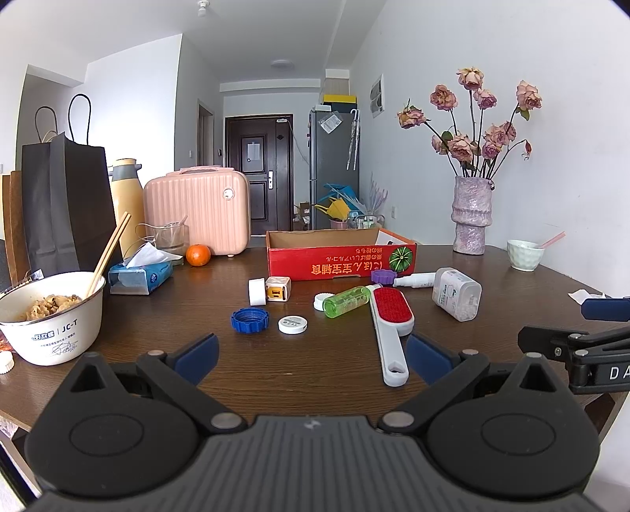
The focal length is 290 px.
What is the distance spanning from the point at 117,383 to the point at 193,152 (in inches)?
148.55

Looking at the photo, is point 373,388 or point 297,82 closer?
point 373,388

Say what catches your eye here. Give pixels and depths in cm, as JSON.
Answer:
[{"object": "green bottle", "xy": [346, 302], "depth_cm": 44.8}, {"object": "tissue pack", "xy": [140, 274], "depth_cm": 50.5}, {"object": "white round disc", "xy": [291, 325], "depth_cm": 40.4}, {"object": "beige cube charger", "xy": [277, 289], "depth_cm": 49.9}, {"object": "white spray bottle", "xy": [413, 280], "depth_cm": 55.2}, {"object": "red cardboard box", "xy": [341, 260], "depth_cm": 60.7}]

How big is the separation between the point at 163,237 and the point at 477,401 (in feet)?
2.584

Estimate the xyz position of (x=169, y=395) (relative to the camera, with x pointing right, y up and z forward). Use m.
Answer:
(-0.038, -0.035, 0.066)

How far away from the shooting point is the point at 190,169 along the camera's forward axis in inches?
31.49

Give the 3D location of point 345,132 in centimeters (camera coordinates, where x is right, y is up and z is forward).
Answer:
(36.1, 148.4, 312.8)

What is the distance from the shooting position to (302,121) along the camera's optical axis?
15.119 ft

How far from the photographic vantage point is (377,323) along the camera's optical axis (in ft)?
1.248

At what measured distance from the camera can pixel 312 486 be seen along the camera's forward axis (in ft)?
0.131

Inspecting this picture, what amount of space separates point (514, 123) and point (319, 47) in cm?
315.0

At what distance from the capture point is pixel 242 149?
4.692m

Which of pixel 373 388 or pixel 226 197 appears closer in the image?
pixel 373 388

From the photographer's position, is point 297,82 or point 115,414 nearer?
point 115,414

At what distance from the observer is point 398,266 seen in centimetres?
63.5

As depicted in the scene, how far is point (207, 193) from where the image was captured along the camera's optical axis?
0.734 meters

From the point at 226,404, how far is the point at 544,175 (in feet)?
3.201

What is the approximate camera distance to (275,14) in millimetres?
2113
